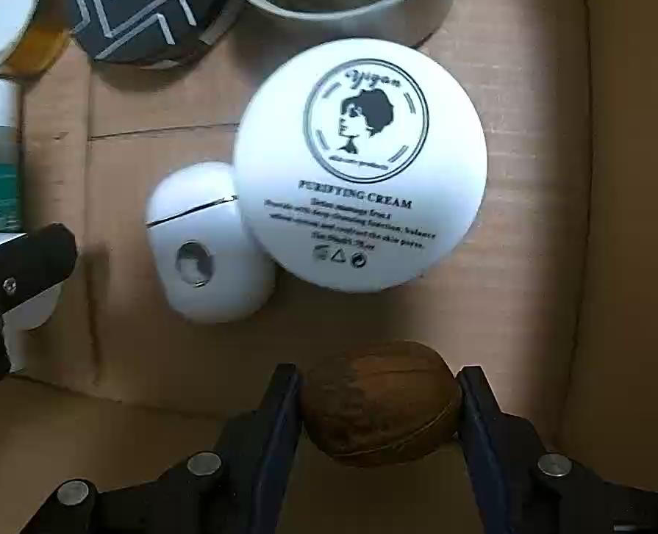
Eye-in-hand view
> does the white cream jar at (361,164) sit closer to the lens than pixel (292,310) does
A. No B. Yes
B.
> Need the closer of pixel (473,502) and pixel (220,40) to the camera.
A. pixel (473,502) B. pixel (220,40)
A.
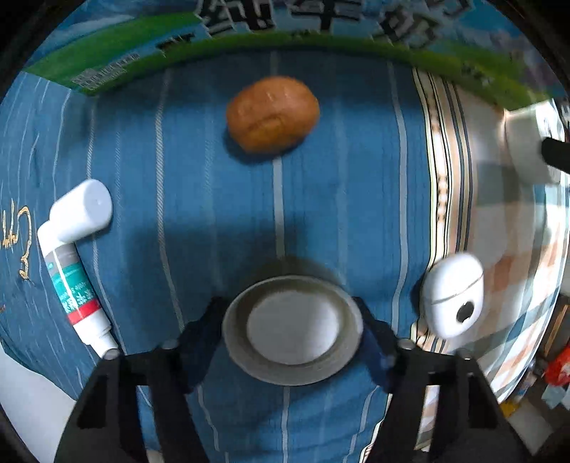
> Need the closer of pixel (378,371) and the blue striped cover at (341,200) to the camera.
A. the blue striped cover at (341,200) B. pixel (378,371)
B.
